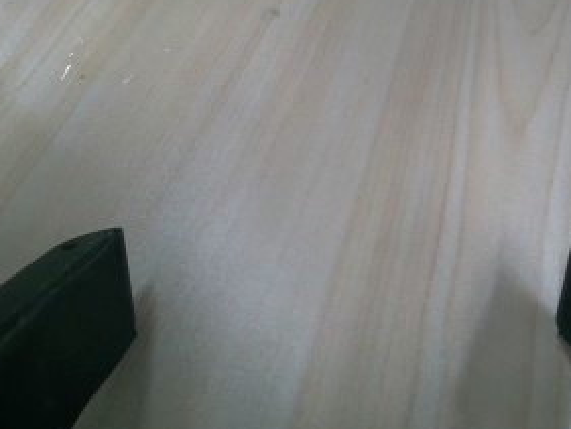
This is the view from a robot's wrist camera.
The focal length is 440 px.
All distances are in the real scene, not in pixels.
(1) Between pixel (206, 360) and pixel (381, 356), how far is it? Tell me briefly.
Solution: Looks like 1.5 in.
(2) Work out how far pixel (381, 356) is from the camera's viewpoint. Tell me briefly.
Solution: 3.7 in.
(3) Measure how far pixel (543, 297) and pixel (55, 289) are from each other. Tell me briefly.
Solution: It comes to 3.9 in.
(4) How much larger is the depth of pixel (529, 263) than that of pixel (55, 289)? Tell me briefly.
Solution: Pixel (529, 263) sits 1.4 in further back.
